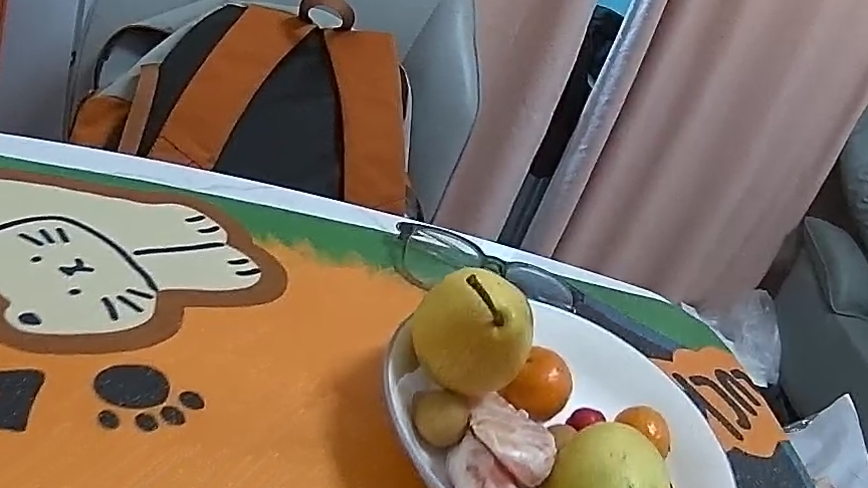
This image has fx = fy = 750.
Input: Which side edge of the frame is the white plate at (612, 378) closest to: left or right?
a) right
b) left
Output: a
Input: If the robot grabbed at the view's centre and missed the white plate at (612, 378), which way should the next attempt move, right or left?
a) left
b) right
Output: b
